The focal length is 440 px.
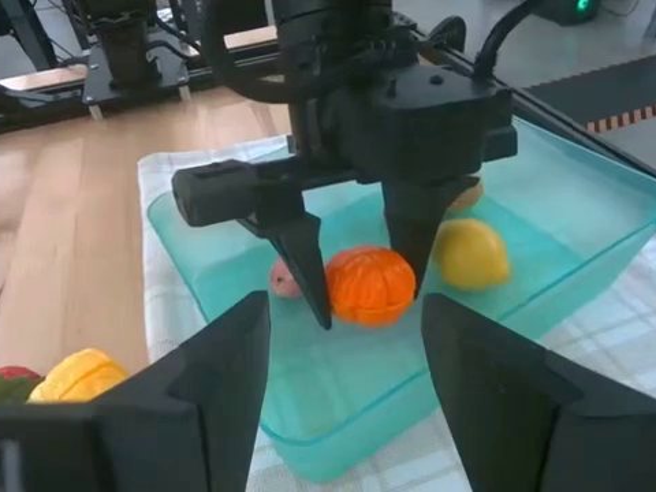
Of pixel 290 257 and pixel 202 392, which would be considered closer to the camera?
pixel 202 392

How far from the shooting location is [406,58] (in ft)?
0.693

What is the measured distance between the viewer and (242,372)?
0.245 feet

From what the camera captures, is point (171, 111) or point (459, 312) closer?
point (459, 312)

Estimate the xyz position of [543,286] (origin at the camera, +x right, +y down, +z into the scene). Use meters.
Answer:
(0.142, 0.026, 0.297)

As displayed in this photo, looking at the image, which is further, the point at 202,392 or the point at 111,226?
the point at 111,226

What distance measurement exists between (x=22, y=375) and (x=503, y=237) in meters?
0.325

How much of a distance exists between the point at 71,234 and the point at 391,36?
0.993ft

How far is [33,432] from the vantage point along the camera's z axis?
33mm

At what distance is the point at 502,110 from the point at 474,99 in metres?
0.020

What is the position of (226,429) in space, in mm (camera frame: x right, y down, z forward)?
(-16, 28, 67)

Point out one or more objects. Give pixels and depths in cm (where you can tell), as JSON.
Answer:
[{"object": "ribbed orange toy fruit", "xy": [372, 286], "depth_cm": 23.6}, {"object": "translucent teal tupperware", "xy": [584, 246]}]

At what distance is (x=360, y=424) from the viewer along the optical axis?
0.177 m

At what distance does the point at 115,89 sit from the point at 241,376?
1.768 ft

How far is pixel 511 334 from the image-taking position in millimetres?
82

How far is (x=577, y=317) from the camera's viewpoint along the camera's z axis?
0.273 meters

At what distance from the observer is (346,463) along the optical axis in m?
0.206

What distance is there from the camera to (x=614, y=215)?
285mm
